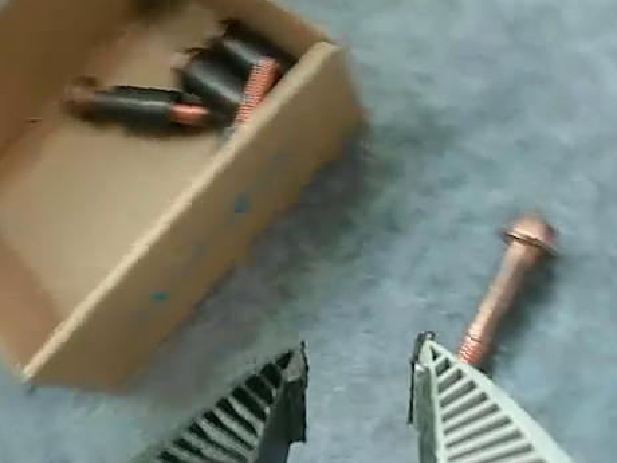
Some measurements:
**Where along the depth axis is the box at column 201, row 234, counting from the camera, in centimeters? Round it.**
22

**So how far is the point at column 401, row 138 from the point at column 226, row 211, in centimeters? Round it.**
8

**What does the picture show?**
It shows a gripper over a blue-grey surface, with a copper-coloured bolt lying near an open cardboard box of similar parts.

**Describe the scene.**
An open cardboard box holding black and copper-coloured parts sits at the upper left on a blue-grey surface. A copper-coloured bolt lies outside the box on the right. Two ribbed gripper fingers reach in from the bottom edge.

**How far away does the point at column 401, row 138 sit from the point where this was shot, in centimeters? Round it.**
24

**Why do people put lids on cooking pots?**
A lid traps heat and steam so food cooks faster.

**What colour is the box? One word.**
Brown

